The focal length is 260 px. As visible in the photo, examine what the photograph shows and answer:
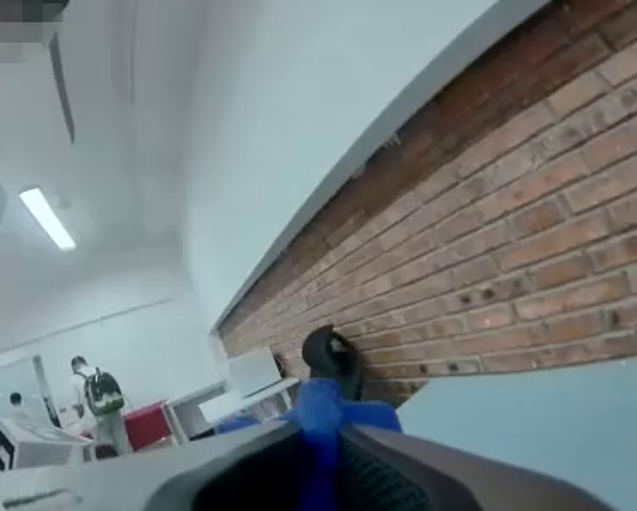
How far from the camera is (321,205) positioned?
935mm

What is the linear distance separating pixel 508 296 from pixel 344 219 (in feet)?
1.901

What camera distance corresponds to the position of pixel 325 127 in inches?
27.66

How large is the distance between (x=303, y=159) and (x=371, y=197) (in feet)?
0.804

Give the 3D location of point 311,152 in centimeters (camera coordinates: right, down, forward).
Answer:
(-2.1, -31.1, 77.2)

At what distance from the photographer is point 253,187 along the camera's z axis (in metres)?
1.148

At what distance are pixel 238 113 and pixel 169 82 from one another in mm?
1118

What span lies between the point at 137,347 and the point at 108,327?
1.751ft

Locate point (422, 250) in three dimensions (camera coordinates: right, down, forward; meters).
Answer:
(0.283, -0.018, 0.679)

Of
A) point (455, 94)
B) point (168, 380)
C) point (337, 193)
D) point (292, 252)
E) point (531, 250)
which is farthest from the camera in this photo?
point (168, 380)

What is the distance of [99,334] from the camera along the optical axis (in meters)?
2.898

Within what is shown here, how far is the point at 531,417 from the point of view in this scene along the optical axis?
0.318m

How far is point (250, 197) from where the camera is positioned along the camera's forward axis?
1203 mm

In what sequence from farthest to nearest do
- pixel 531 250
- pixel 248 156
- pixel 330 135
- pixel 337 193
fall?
pixel 248 156, pixel 337 193, pixel 330 135, pixel 531 250

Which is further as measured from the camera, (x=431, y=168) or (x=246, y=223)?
(x=246, y=223)

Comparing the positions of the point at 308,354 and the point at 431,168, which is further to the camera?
the point at 308,354

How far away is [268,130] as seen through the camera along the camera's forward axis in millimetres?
949

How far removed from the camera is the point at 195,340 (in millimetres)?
3394

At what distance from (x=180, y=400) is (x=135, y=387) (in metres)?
0.737

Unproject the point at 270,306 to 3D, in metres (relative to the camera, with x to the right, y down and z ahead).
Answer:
(-0.314, 0.331, 1.643)

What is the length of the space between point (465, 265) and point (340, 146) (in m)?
0.438

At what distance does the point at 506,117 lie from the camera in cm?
44.8

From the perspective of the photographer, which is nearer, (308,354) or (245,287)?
(308,354)
